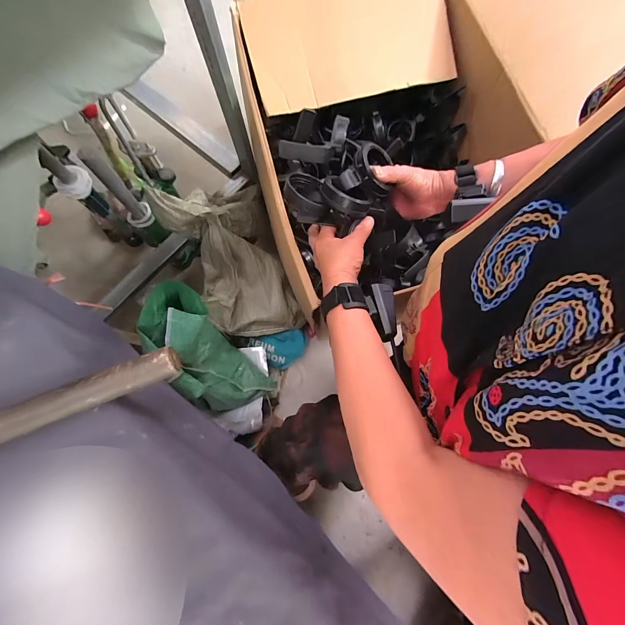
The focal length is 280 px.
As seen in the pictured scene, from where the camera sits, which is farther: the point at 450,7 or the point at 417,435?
the point at 450,7

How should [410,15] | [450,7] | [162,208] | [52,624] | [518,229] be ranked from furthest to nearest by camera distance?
1. [410,15]
2. [450,7]
3. [162,208]
4. [52,624]
5. [518,229]

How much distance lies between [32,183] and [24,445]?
354mm

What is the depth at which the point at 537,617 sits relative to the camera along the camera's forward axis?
12.0 centimetres

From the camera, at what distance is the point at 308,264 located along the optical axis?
0.63 metres

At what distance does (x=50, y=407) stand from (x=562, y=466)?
0.36m

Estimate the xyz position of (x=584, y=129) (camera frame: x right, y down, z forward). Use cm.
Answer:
(17.3, -11.6, 18.1)

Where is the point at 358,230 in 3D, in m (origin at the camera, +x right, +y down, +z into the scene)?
(0.061, -0.107, 0.371)

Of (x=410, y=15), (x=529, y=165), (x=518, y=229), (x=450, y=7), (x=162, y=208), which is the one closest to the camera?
(x=518, y=229)

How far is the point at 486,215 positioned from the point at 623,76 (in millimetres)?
139

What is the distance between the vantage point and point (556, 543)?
0.12 metres

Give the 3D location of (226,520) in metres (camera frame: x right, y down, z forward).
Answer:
(-0.077, 0.186, 0.255)

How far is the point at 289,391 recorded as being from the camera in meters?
0.71

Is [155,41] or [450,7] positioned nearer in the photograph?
[155,41]

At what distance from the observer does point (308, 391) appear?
28.17 inches

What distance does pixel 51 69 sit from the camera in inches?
12.40

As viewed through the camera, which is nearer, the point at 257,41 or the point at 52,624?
the point at 52,624

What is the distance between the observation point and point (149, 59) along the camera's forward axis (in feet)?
1.25

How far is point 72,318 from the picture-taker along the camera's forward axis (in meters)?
0.34

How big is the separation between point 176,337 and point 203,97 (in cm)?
105.2

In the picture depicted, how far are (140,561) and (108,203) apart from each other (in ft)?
2.56

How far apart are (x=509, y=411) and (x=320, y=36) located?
0.87 meters

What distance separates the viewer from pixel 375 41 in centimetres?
71.0
